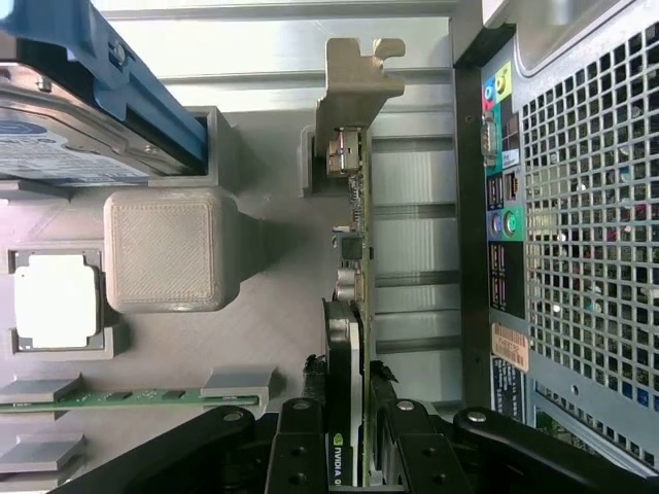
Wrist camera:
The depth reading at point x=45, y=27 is 79 mm.
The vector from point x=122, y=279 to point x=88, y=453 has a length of 200 mm.
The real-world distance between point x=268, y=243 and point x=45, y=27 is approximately 162 mm.
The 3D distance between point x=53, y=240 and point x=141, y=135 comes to 138 mm.
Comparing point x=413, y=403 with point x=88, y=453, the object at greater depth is point x=88, y=453.
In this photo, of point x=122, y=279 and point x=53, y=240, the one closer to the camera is point x=122, y=279.
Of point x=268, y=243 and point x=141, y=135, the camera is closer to point x=141, y=135.
